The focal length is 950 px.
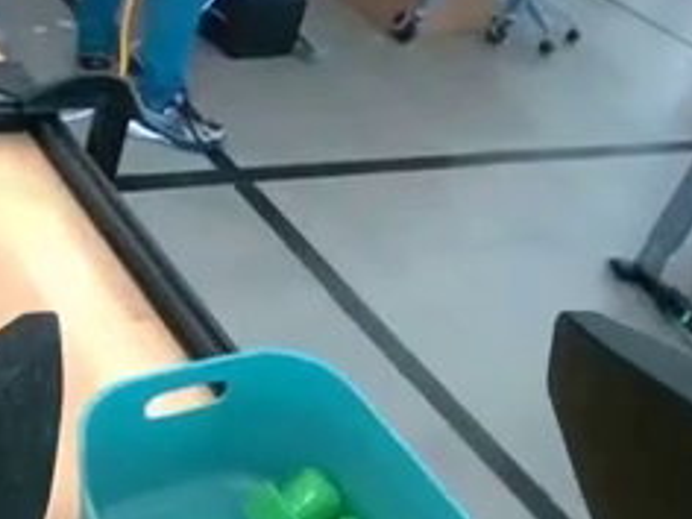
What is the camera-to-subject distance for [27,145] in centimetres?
67.7

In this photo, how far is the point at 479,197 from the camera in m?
2.77

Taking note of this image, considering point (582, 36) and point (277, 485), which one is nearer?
point (277, 485)

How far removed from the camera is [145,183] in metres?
2.23

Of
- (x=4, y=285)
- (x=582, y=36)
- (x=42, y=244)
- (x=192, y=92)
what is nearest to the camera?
(x=4, y=285)

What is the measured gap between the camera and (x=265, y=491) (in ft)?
1.49

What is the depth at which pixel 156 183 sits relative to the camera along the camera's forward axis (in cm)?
224.9

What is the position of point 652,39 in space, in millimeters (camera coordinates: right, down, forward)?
(1456, -1068, 4732)

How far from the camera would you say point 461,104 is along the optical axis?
3283 mm

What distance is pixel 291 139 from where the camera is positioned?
2.68 metres

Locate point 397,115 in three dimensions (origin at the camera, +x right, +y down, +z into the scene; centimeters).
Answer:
(15.4, -46.0, 304.4)

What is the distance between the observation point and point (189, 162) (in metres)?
2.38

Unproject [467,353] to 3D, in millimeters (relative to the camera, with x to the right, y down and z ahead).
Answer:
(254, 199, 2133)

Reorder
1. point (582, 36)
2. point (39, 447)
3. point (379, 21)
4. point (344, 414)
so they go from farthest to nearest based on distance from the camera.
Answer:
1. point (582, 36)
2. point (379, 21)
3. point (344, 414)
4. point (39, 447)

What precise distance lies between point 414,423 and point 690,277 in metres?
1.20

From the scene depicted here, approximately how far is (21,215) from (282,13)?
2558mm

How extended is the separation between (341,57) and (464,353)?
150.0 cm

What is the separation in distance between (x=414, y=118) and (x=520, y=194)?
1.413 ft

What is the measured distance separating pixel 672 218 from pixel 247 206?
1.17m

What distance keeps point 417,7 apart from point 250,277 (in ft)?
5.99

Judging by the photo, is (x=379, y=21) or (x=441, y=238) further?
(x=379, y=21)

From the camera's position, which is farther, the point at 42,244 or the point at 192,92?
the point at 192,92

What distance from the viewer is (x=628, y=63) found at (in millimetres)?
4315
